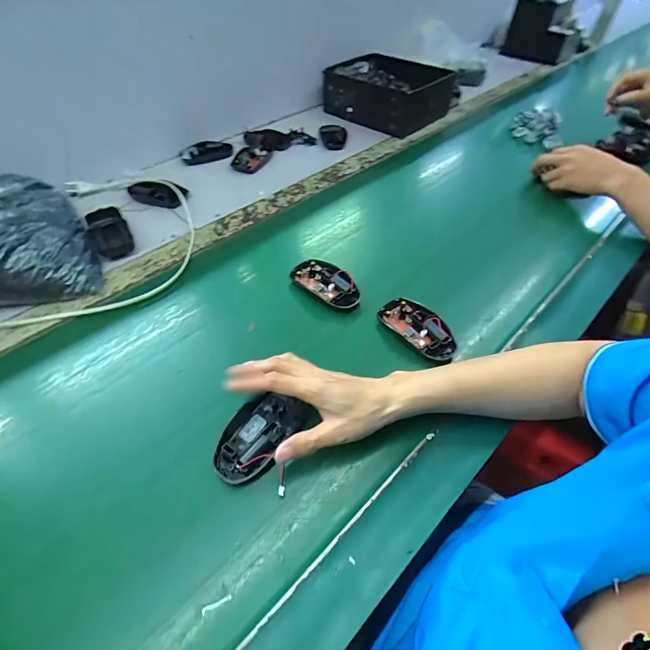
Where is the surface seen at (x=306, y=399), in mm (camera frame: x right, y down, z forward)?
(-17, 69, 346)

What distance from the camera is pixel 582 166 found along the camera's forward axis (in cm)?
61.2

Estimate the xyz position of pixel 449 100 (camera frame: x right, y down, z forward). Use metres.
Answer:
(0.296, -0.535, 0.886)

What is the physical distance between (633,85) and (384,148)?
497 mm

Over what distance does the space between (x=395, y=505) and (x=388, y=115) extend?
2.532 feet

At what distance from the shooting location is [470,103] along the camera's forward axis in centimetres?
93.6

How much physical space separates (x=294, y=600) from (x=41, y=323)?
0.43m

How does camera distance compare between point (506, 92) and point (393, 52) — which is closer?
point (393, 52)

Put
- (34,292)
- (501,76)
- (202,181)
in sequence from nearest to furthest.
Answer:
1. (34,292)
2. (202,181)
3. (501,76)

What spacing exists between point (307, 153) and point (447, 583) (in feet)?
2.50

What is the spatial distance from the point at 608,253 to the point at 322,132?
1.937 ft

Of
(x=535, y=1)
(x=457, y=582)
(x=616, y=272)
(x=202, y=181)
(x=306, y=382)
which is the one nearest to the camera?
(x=457, y=582)

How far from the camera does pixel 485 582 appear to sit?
0.22 m

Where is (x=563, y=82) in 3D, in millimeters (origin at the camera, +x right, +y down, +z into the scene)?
(722, -735, 1125)

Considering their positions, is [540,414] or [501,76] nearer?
[540,414]

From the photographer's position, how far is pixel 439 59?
107.7 cm

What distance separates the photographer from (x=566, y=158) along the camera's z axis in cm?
62.7

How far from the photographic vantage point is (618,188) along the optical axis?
59.1cm

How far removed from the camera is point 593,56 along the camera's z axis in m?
1.24

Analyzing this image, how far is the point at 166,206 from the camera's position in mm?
632

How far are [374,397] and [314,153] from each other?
61.1 centimetres

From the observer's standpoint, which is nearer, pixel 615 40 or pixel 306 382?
pixel 306 382

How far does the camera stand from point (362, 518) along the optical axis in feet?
1.10
